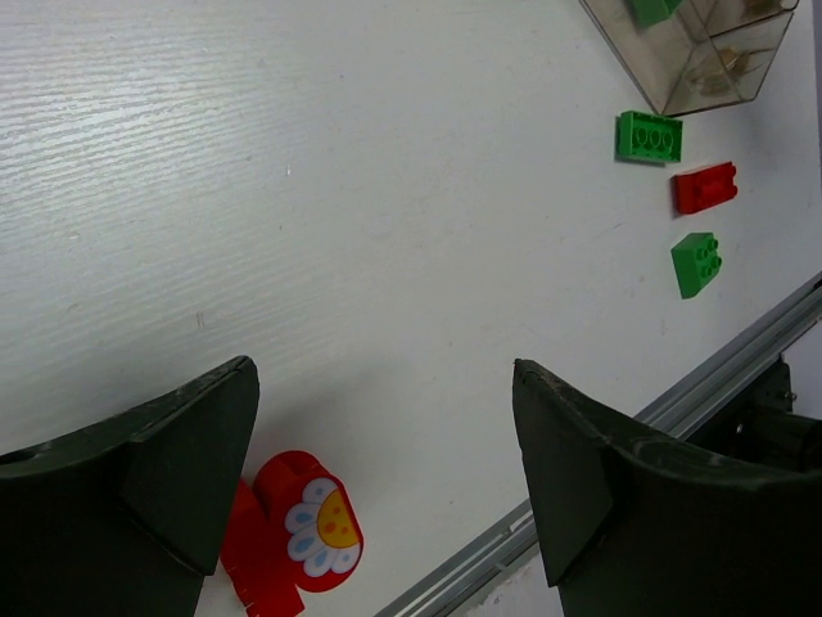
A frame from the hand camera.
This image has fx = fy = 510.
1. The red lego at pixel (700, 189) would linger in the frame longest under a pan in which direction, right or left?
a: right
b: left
a
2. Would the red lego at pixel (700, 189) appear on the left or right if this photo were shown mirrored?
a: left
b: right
a
